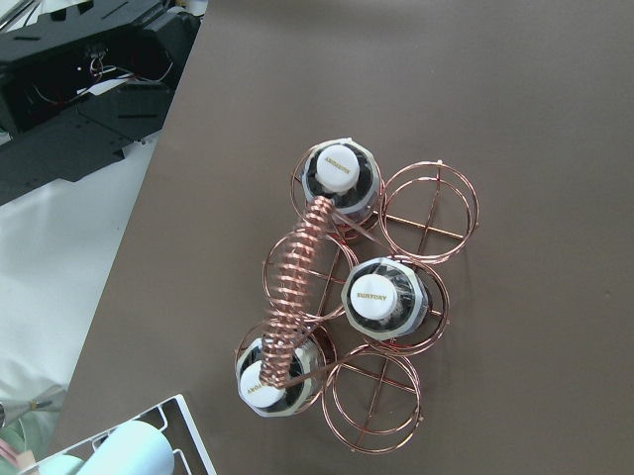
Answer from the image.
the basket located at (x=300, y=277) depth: 267 millimetres.
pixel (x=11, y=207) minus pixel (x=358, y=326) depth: 429 millimetres.
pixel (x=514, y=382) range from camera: 478 millimetres.
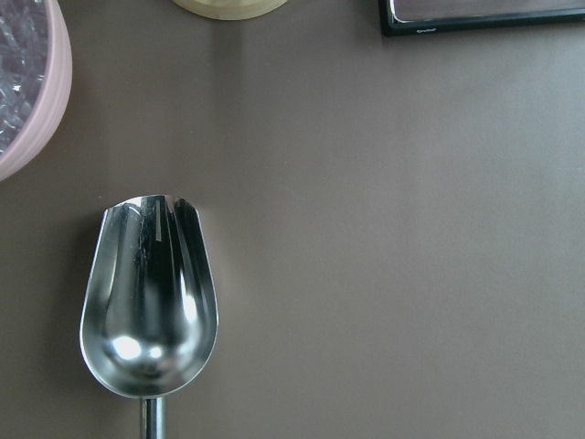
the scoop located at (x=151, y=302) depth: 319 millimetres.
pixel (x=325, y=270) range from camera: 349 millimetres.
